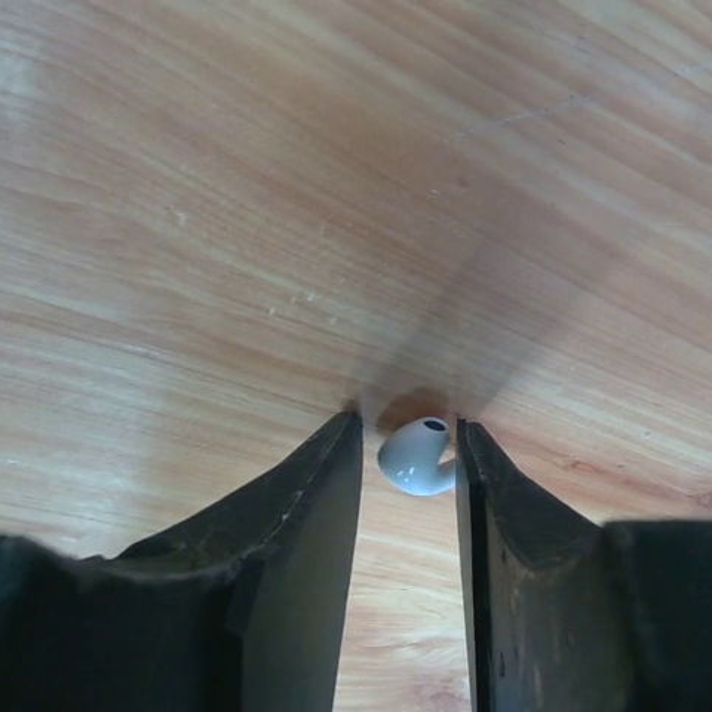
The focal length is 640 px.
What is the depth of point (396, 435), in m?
0.15
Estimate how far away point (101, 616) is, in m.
0.04
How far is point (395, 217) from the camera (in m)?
0.12
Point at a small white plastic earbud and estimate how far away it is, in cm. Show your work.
Pixel: (417, 457)
Edges: (379, 464), (442, 454)
Apparent span = sqrt((442 - 379)**2 + (464 - 454)**2) = 64 px
True span ~ 1.6 cm
Depth = focal length * true span / apparent span = 640 * 1.6 / 64 = 16.0 cm
